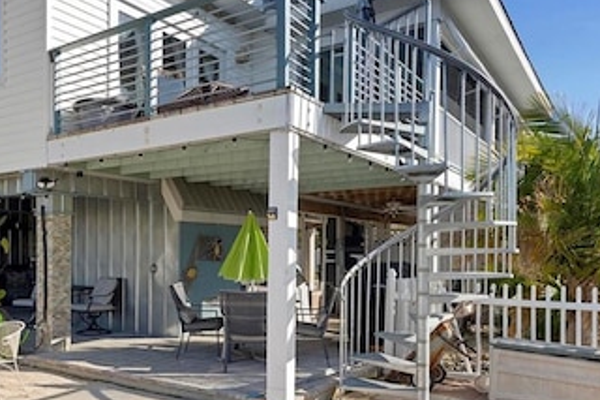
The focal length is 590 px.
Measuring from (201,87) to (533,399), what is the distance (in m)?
5.01

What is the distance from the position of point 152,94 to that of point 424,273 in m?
3.93

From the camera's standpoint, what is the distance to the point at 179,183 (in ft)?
34.0

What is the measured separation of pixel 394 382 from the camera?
7454 millimetres

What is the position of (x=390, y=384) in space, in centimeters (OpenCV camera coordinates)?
(107, 222, 709)

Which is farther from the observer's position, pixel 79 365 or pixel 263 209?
pixel 263 209

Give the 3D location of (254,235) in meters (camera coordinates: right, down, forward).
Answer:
(-0.64, 0.49, 7.95)

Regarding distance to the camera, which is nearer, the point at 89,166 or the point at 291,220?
the point at 291,220

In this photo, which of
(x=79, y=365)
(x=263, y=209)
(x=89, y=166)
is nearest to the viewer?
(x=79, y=365)

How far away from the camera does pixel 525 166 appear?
10165mm

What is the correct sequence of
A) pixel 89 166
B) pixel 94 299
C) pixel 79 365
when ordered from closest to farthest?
1. pixel 79 365
2. pixel 89 166
3. pixel 94 299

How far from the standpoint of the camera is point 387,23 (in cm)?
906

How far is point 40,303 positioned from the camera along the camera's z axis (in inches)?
331

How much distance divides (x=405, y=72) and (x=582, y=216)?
3.07 meters

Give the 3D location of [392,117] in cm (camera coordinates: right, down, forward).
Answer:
(105, -94, 744)

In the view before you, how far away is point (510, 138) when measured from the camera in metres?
7.51

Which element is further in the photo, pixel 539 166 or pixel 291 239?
pixel 539 166

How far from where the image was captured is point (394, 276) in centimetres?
786

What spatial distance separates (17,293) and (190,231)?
544 centimetres

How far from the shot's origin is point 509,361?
6575mm

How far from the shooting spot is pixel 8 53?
8.43 m

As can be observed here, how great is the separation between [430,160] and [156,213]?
5.31 metres

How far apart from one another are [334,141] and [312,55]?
3.22 ft
